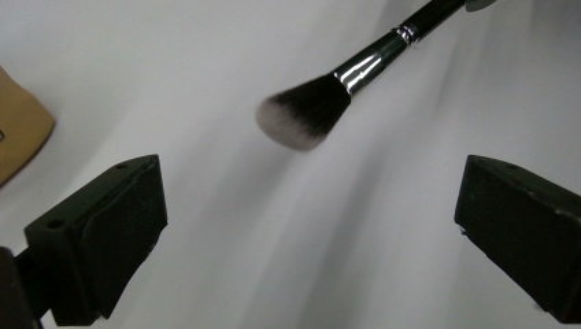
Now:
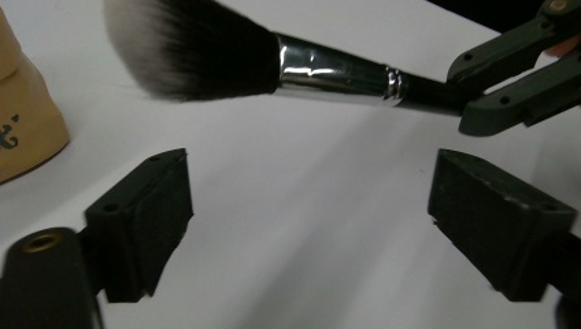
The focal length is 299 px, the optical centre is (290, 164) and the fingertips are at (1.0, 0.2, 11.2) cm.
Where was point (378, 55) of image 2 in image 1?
out of view
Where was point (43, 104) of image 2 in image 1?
[13, 92]
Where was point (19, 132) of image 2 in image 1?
[1, 123]
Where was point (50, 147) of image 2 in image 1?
[37, 135]
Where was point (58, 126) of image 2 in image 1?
[37, 109]
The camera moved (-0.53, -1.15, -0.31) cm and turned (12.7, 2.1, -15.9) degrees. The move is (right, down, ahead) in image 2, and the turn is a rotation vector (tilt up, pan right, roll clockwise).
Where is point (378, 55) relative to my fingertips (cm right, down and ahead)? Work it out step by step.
Same point in image 1: out of view, so can't triangulate
Estimated depth ~ 30.3 cm
Right of the camera ~ 9.0 cm
Down from the camera ~ -11.2 cm
From the fingertips = (right, down, depth) - fingertips = (9.0, -11.2, 30.3) - (1.0, 0.2, 11.2) = (8.0, -11.4, 19.1) cm
Would the fingertips close on that exact spot? no
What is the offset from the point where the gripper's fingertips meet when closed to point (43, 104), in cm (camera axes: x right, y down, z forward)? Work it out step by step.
Same point in image 1: (13, 92)
Lens distortion: small, but the parallax is too slight for a reliable depth
Estimated depth ~ 16.2 cm
Right of the camera ~ -13.6 cm
Down from the camera ~ -3.3 cm
From the fingertips = (right, down, depth) - fingertips = (-13.6, -3.3, 16.2) - (1.0, 0.2, 11.2) = (-14.6, -3.5, 5.0) cm
Would the fingertips close on that exact spot? no
